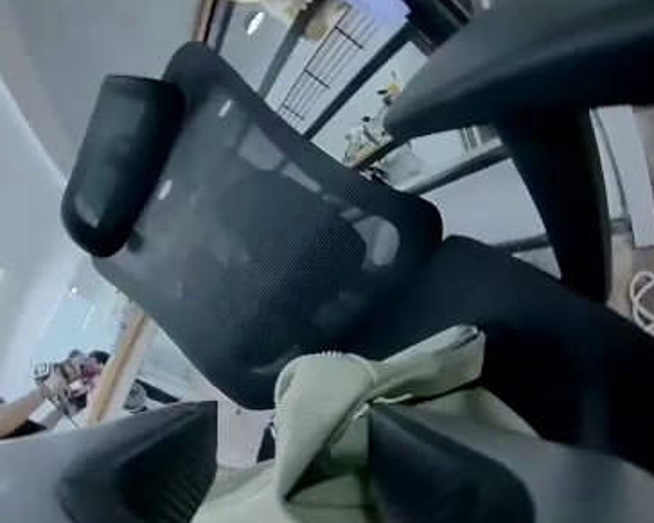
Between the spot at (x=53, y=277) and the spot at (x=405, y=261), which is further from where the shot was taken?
The spot at (x=53, y=277).

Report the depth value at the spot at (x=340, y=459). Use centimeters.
9.4 cm.

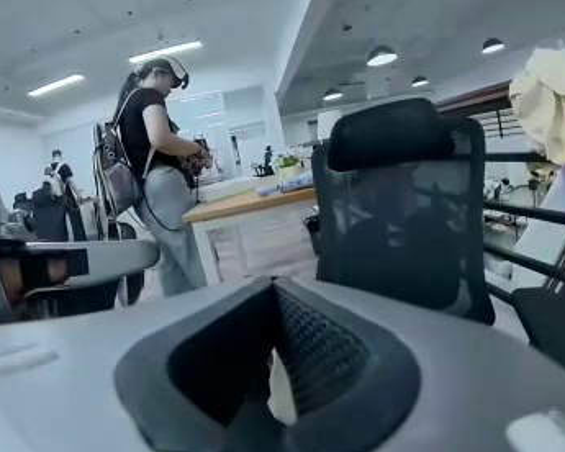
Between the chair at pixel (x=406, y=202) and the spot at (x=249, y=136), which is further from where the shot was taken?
The spot at (x=249, y=136).

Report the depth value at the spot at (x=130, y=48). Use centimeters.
327.9 cm.

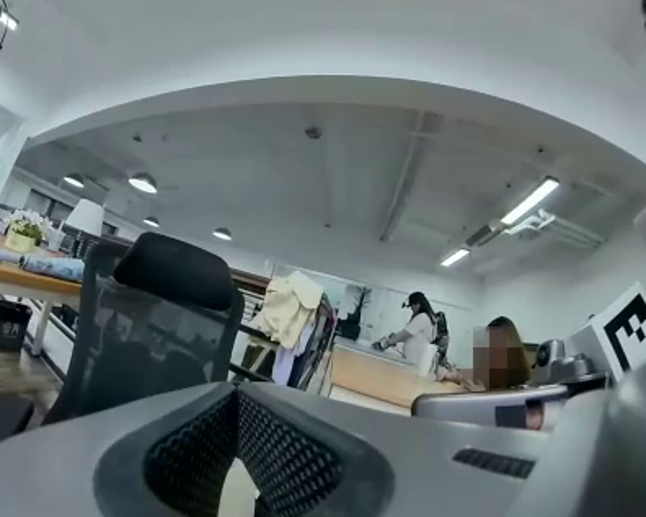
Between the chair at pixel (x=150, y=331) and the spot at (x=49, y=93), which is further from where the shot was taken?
The spot at (x=49, y=93).

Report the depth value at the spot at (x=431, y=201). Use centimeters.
441.5 cm.

